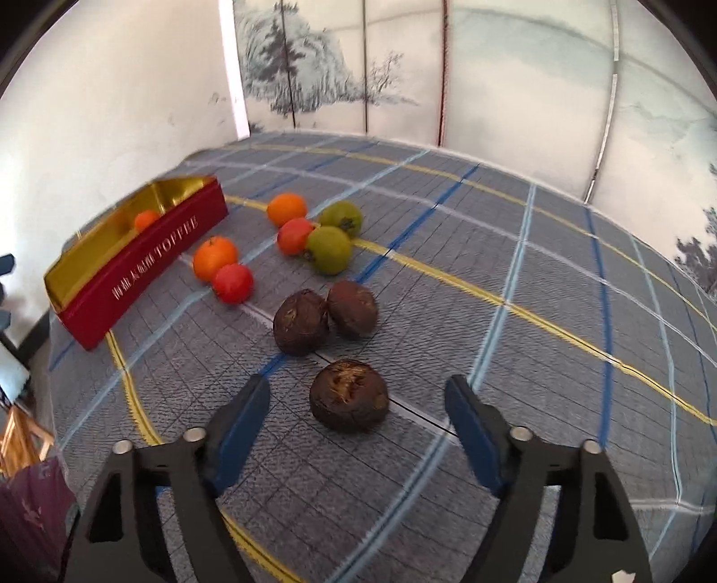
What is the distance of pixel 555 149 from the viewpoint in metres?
0.529

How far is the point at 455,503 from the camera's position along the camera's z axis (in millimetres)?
102

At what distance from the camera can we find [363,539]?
93mm

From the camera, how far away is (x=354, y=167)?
0.383m

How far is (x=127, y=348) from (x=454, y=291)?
266 millimetres

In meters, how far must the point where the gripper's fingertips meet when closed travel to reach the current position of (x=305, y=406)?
0.037

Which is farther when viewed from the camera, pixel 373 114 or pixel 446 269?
pixel 373 114

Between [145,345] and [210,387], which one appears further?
[145,345]

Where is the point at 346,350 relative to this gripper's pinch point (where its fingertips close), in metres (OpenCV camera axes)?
(-0.007, -0.009, 0.038)

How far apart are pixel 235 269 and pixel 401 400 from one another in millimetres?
142

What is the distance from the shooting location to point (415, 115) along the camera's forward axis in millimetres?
801

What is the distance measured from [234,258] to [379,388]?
0.157m

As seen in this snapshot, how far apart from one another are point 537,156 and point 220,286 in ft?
2.774

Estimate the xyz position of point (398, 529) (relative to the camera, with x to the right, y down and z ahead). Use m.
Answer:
(0.020, 0.104, 0.096)

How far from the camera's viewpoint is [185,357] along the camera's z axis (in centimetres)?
16.3

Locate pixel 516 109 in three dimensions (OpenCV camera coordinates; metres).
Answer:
(0.449, -0.549, 0.532)

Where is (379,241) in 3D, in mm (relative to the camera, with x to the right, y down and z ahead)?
(20, -57, 243)

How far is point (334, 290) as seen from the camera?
16.1 cm

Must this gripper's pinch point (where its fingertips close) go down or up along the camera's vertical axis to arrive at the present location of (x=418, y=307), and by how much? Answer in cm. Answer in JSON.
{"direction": "up", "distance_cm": 3.5}

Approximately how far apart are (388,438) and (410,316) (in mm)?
83

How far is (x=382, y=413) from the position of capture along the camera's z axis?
0.124 m

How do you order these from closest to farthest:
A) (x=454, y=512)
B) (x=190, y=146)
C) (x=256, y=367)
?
(x=454, y=512), (x=256, y=367), (x=190, y=146)

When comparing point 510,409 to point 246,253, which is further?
point 246,253

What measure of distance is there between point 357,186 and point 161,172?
1.727 metres

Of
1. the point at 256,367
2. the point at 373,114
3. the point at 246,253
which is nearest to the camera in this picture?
the point at 256,367

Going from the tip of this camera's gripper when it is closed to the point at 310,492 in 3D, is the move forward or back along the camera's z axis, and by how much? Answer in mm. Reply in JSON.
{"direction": "back", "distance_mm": 19}

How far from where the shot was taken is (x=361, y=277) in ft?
0.692
